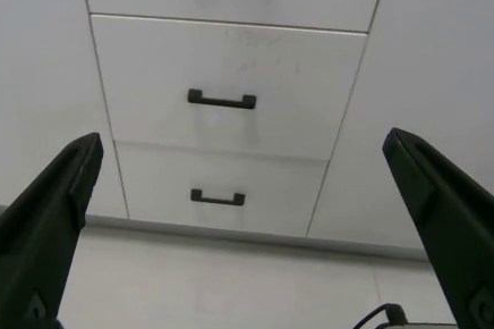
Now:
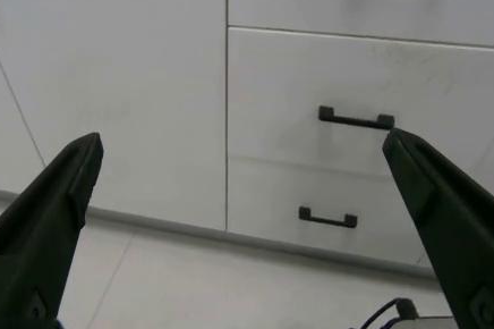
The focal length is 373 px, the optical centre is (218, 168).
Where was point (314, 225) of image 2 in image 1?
[207, 205]
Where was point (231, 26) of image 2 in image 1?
[93, 13]
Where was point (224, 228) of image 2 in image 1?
[127, 216]
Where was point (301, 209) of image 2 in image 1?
[194, 191]
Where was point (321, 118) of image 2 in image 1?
[191, 100]
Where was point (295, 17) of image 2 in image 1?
[149, 4]
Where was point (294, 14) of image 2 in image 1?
[148, 1]
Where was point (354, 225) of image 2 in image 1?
[241, 202]
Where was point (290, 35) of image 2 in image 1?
[148, 22]
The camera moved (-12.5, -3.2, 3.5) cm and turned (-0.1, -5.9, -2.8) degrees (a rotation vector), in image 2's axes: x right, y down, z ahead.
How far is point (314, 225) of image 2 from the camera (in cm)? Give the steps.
Same point in image 1: (207, 205)
Lens distortion: small
With the camera's turn undone = (207, 205) rotated by (0.1, 5.9, 2.8) degrees = (244, 205)
Shift in x = 244 − 314 = -70 px
Pixels from centre = 244 − 218 = 26 px
Depth = (focal length × move right − pixels from centre × move ahead) / shift = (373 × (-12.5) − 26 × 3.5) / (-70) = (-4662.5 − 91) / (-70) = -4753.5 / (-70) = 67.9 cm
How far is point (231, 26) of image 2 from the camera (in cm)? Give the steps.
Same point in image 1: (93, 13)
Lens distortion: small
With the camera's turn undone = (93, 13) rotated by (0.1, 5.9, 2.8) degrees = (142, 12)
Shift in x = 142 − 231 = -89 px
Pixels from centre = 142 − 218 = -76 px
Depth = (focal length × move right − pixels from centre × move ahead) / shift = (373 × (-12.5) − (-76) × 3.5) / (-89) = (-4662.5 − (-266)) / (-89) = -4396.5 / (-89) = 49.4 cm
